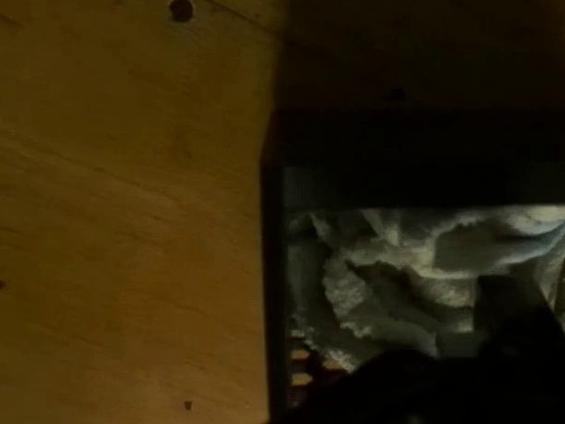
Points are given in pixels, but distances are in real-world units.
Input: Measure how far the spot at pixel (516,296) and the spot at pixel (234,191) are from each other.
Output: Roughly 16.1 cm in a straight line.
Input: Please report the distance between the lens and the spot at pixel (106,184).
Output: Somewhere near 28.8 cm.
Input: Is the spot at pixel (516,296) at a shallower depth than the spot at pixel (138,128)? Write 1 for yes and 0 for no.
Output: 1
